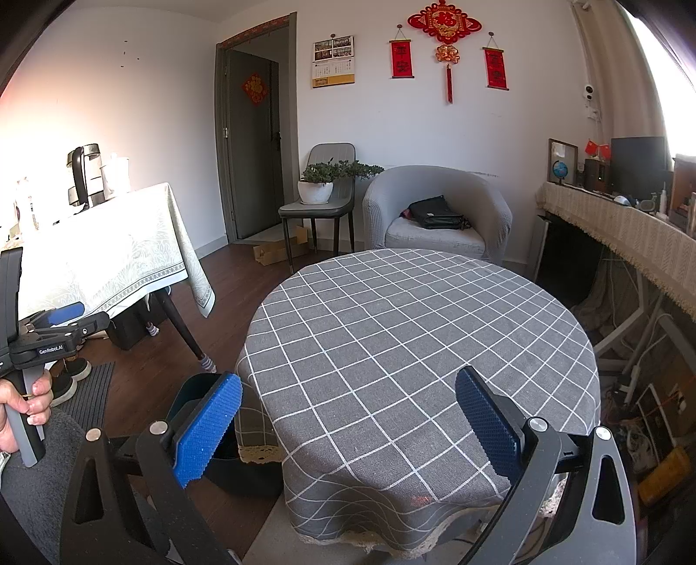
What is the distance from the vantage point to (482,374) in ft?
0.795

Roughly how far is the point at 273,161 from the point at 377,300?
9.412 feet

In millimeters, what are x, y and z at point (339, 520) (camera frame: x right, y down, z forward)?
(-10, 275, 235)

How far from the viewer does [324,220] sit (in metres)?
1.967

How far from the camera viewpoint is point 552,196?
46.21 inches

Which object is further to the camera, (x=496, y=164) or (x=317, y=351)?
(x=496, y=164)

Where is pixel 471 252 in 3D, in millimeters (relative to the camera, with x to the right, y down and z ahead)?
(571, -187, 1129)

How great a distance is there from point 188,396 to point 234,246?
2045 millimetres

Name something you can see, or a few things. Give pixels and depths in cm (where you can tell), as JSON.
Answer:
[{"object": "bin", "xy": [192, 398]}, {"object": "round table", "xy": [418, 330], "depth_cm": 31.5}]

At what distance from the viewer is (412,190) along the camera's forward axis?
4.941 ft

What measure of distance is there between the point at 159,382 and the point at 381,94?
2042 millimetres

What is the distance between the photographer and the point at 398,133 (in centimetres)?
151.3

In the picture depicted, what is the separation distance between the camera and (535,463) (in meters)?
0.046

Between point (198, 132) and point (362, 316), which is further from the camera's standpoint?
point (198, 132)

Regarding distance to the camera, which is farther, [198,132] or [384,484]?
[198,132]

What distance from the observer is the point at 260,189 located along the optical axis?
2.618m

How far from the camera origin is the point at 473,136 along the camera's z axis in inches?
53.30

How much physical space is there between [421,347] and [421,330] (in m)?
0.031
